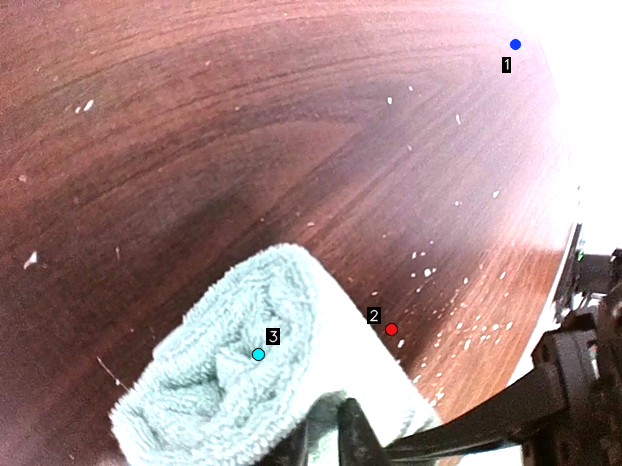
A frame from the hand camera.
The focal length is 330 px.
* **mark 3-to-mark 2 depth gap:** 7.3 cm
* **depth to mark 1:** 27.6 cm
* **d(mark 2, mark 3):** 9.0 cm
